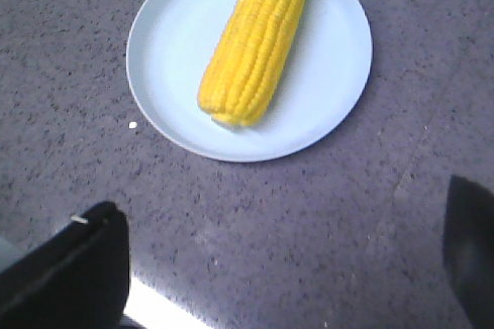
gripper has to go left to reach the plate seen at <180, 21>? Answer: Yes
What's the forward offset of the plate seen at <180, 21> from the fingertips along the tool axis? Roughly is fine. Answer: Around 30cm
